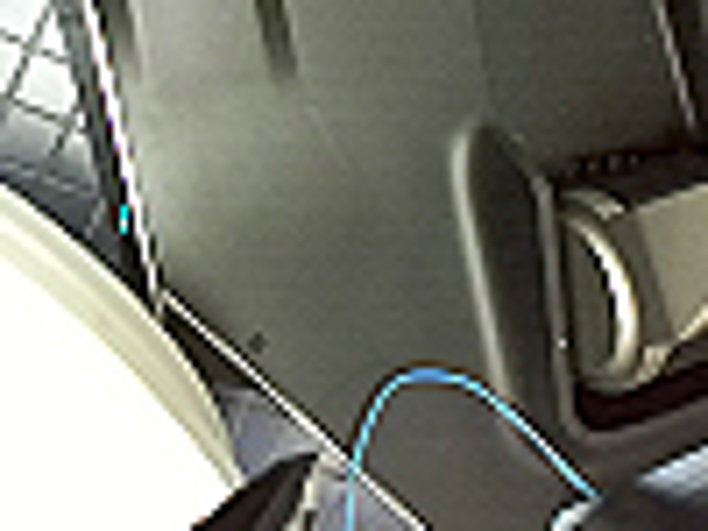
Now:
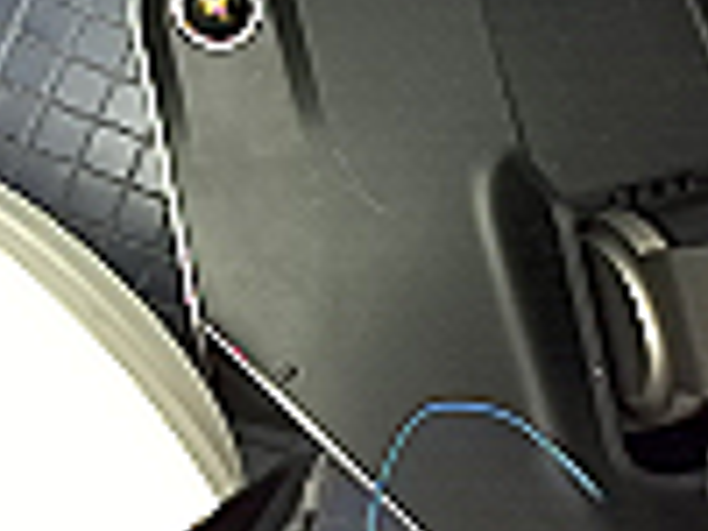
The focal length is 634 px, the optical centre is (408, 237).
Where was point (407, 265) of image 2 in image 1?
[379, 233]
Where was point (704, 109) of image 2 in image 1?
[653, 86]
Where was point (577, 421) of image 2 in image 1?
[534, 388]
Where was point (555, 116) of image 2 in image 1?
[520, 82]
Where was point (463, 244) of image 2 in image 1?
[435, 213]
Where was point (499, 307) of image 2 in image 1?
[466, 278]
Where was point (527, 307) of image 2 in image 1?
[494, 279]
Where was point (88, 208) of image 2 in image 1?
out of view
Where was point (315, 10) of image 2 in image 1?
out of view
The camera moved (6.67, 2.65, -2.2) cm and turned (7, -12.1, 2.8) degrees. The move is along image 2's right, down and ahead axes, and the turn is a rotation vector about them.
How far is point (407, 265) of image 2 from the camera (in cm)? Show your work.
Same point in image 1: (379, 233)
Lens distortion: small
Without the rotation = (379, 233) rotated by (-7, 12.1, -2.8) degrees = (516, 310)
Shift in x = 516 - 407 = 109 px
Pixels from centre = 516 - 408 = 108 px
Depth = (focal length * move right - pixels from centre * move ahead) / shift = (634 * 6.67 - 108 * (-2.2)) / 109 = (4228.78 - (-237.6)) / 109 = 4466.38 / 109 = 41.0 cm
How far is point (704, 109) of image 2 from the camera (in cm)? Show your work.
Same point in image 1: (653, 86)
Lens distortion: small
Without the rotation = (653, 86) rotated by (-7, 12.1, -2.8) degrees = (808, 138)
Shift in x = 808 - 704 = 104 px
Pixels from centre = 808 - 408 = 400 px
Depth = (focal length * move right - pixels from centre * move ahead) / shift = (634 * 6.67 - 400 * (-2.2)) / 104 = (4228.78 - (-880)) / 104 = 5108.78 / 104 = 49.1 cm
